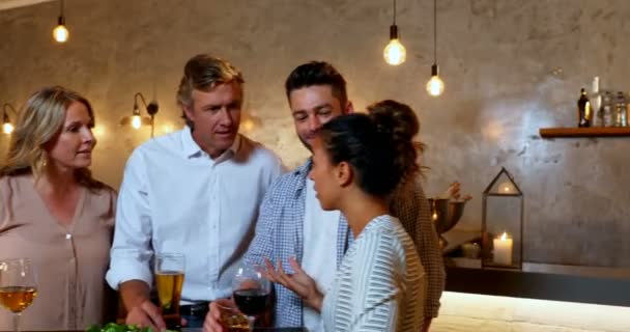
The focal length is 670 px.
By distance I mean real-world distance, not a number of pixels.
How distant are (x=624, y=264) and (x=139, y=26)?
4.83 metres

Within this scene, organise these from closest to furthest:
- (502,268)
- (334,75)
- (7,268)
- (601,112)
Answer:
1. (7,268)
2. (334,75)
3. (502,268)
4. (601,112)

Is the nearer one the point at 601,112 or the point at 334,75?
the point at 334,75

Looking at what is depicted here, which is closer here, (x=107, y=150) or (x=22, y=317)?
(x=22, y=317)

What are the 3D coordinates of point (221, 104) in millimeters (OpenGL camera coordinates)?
(-295, 194, -2115)

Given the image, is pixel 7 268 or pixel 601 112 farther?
pixel 601 112

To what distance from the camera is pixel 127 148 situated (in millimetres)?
6727

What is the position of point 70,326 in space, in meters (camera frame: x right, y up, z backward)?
(-0.81, -0.53, -2.23)

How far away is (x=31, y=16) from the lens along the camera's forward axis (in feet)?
24.4

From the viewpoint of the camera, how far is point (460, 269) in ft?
10.2

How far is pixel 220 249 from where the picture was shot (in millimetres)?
2232

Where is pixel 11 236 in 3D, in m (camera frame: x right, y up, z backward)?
(-1.04, -0.24, -2.30)

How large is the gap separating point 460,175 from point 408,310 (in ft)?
12.1

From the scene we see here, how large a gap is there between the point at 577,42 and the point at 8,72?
609 centimetres

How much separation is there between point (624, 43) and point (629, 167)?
2.73 feet

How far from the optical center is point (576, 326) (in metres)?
3.06

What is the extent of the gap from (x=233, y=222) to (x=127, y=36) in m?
4.96

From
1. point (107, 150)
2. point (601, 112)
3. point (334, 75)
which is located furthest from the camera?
point (107, 150)

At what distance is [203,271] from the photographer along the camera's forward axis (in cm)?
222

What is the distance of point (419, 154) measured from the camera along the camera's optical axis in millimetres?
1730

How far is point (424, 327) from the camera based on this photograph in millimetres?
2092

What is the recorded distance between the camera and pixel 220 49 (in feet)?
20.2

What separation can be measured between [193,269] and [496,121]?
3225 mm
